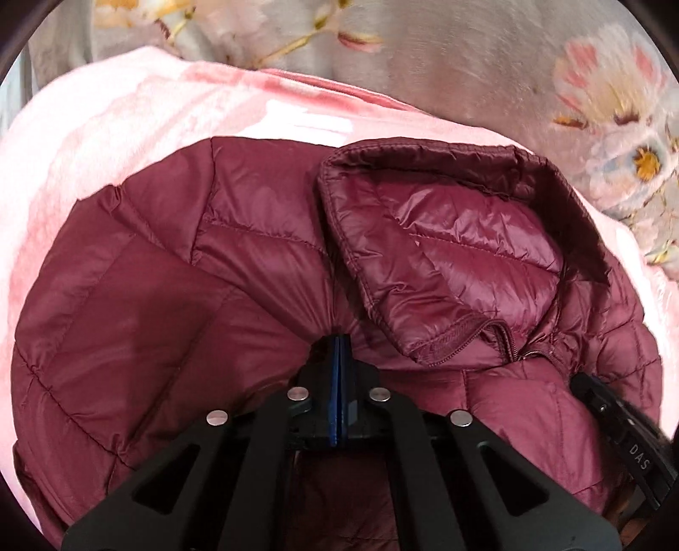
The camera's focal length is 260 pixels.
Prompt: what is distance between the maroon quilted puffer jacket at pixel x=238, y=271 and point x=323, y=489
Report lengths in meters. Answer in a sentence.
Response: Point x=323, y=489 lies at a distance from the maroon quilted puffer jacket at pixel x=238, y=271 of about 0.106 m.

Prompt: I need to know which of the maroon quilted puffer jacket at pixel x=238, y=271 and point x=384, y=194 is farther from the camera. Answer in a sentence.
Response: Out of the maroon quilted puffer jacket at pixel x=238, y=271 and point x=384, y=194, the one further from the camera is point x=384, y=194.

Prompt: By what amount is point x=442, y=129 deeper than point x=323, y=489 in meters? Answer in a sentence.
Response: Along the depth axis, point x=442, y=129 lies beyond point x=323, y=489 by 0.152 m.

Prompt: What distance separates point x=369, y=133 from the camera in meters? Answer in a sentence.
Response: The camera sees point x=369, y=133 at a depth of 0.213 m.

Prompt: From where this photo was taken, how far away is point x=340, y=191 in meters? Answer in a sentence.
Response: In camera coordinates, point x=340, y=191 has a depth of 0.127 m.

